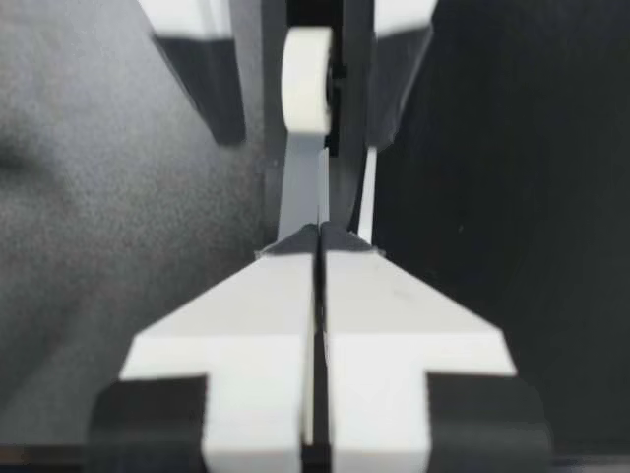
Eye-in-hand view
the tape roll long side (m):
0.049
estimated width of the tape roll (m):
0.021
